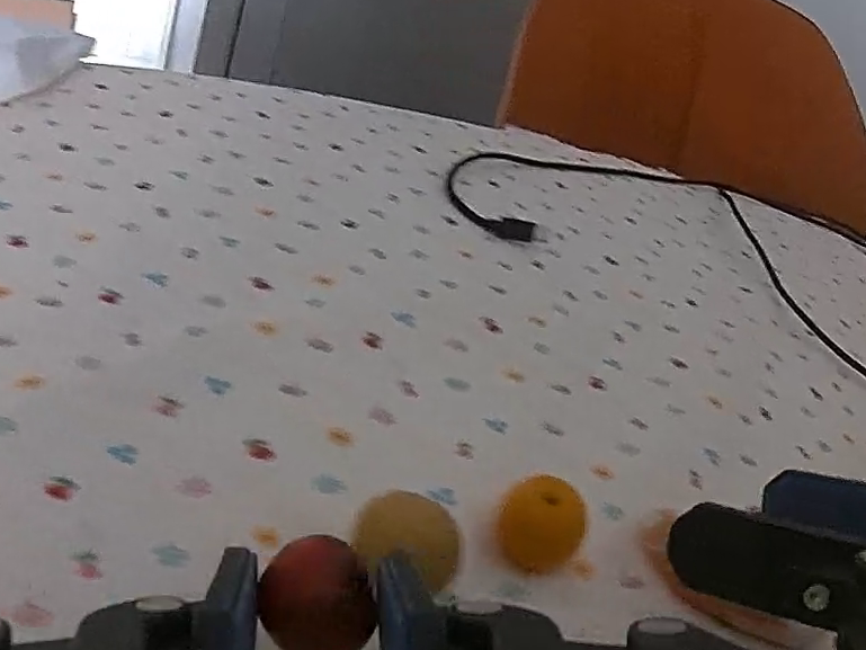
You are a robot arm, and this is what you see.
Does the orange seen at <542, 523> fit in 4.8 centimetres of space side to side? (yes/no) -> yes
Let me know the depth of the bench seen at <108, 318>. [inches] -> approx. 10.1 inches
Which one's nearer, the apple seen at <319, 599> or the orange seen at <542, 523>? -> the apple
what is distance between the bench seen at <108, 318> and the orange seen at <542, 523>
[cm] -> approx. 14.4 centimetres
